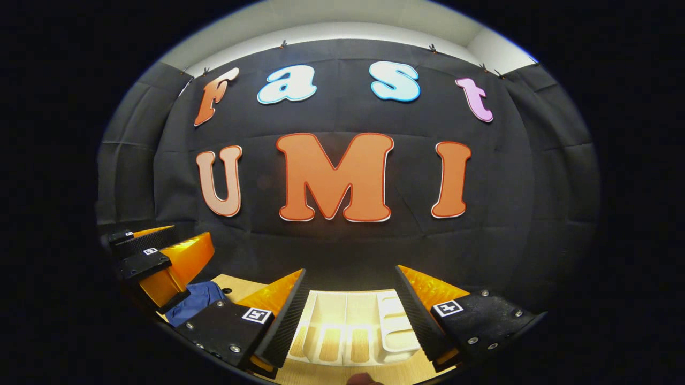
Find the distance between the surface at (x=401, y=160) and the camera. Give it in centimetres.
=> 51.1
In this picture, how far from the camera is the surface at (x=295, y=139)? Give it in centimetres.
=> 52.0
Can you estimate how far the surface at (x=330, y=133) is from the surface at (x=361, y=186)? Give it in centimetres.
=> 21.5
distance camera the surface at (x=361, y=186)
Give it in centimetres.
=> 52.5
